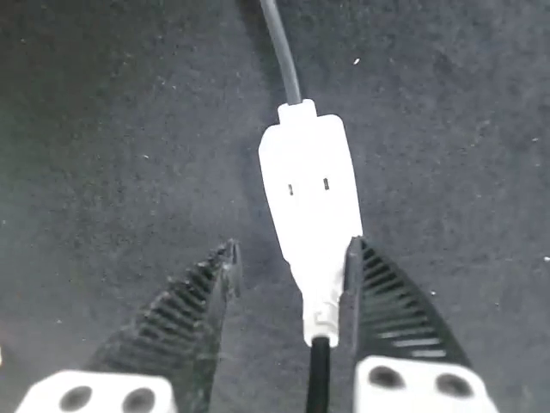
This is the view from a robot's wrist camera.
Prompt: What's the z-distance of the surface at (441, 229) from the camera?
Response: 15.8 cm

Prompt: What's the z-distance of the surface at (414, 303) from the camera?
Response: 9.8 cm

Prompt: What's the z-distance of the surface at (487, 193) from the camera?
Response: 15.0 cm

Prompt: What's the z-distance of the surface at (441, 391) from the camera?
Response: 7.3 cm

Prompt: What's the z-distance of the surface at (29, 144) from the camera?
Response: 14.7 cm

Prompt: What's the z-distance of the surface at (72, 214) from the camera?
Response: 16.1 cm

